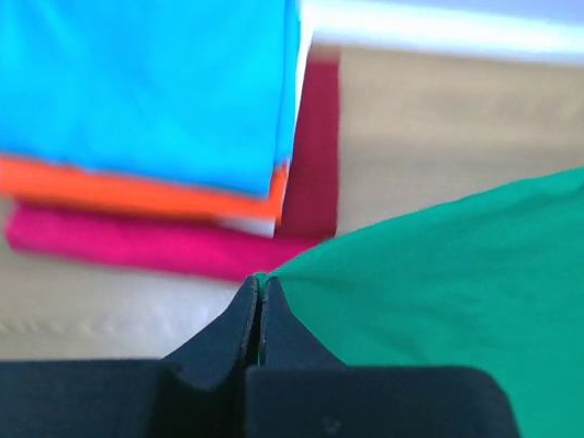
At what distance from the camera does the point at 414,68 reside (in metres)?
0.470

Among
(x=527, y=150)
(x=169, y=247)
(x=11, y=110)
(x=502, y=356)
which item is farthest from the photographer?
(x=527, y=150)

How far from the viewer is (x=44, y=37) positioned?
0.316 m

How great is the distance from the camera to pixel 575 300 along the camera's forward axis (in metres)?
0.264

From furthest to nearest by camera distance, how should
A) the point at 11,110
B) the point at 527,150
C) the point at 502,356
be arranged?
the point at 527,150, the point at 11,110, the point at 502,356

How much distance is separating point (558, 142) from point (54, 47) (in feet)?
1.591

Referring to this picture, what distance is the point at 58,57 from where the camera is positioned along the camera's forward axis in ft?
1.030

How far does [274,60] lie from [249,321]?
274mm

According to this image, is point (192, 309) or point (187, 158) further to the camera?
point (192, 309)

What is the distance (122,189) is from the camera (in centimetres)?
32.3

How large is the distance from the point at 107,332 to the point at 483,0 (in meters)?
0.499

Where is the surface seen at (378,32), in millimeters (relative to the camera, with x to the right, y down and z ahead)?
(94, -204, 478)

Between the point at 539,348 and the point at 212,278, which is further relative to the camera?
the point at 212,278

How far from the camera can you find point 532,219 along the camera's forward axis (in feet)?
0.864

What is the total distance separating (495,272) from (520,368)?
0.194 feet

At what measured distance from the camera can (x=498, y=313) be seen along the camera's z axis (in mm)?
253

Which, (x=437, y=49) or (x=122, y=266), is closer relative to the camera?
(x=122, y=266)

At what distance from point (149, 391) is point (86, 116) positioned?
31.8 cm

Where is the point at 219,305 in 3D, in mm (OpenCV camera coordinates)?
(-66, 79, 385)

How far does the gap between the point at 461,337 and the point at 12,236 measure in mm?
356

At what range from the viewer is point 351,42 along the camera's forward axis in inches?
18.58

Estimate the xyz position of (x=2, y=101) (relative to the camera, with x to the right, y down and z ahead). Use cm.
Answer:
(-20.8, -8.5, 30.4)

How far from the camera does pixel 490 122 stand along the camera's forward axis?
0.462 meters
